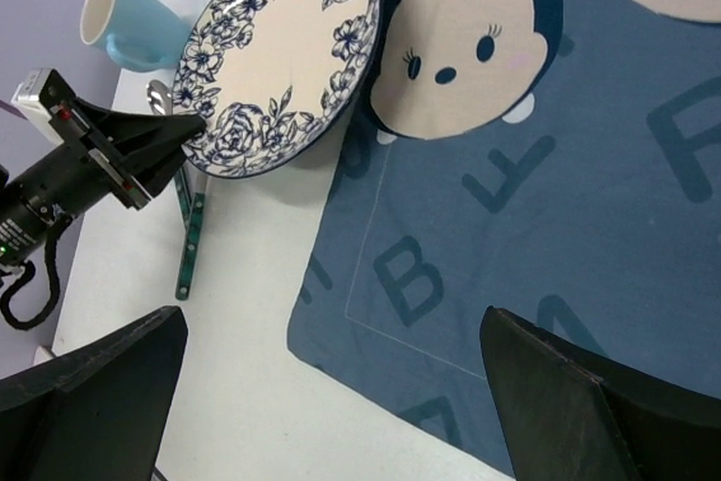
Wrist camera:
What's the lateral misalignment of the blue-patterned white plate at pixel (281,43) relative to the jaws? Give it in millimeters. No need to be exact. Number only. Count left as positive.

44

What's the lateral misalignment of the placemat at pixel (539,167) relative to the jaws? Give it in millimeters. No need to be exact. Number only. Positive means left.

-125

Going 200 mm along the direction the fingers point: short of the blue-patterned white plate at pixel (281,43) still?

Yes

Quick check: fingertips to the placemat at pixel (539,167), along the approach axis, how far? Give it in millimeters. No need to be exact. Number only.

151

